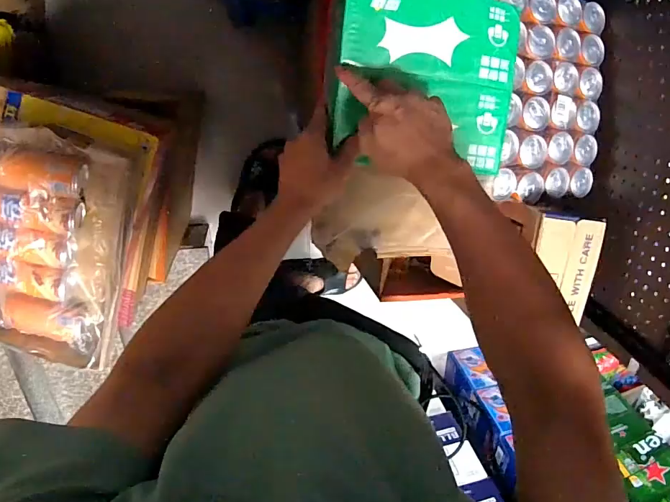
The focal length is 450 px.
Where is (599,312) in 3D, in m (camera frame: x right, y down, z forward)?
(0.480, 0.114, 0.701)

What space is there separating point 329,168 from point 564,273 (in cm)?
42.5

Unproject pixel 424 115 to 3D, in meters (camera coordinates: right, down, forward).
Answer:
(0.085, -0.126, 0.400)

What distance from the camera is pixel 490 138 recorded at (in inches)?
21.02

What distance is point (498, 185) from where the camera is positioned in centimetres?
65.5

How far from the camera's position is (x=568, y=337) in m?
0.300

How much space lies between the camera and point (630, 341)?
24.27 inches

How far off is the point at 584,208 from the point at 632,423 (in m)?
0.960

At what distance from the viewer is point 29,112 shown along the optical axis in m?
0.499

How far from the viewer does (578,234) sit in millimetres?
633

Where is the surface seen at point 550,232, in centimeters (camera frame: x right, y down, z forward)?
(32.8, -2.5, 62.2)

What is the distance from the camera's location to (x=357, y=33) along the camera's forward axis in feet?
1.506

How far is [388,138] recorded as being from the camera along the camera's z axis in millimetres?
409

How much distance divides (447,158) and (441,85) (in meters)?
0.161

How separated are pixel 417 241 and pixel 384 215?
5.8cm

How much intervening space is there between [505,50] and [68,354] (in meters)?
0.774

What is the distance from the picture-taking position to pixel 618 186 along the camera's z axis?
635 mm
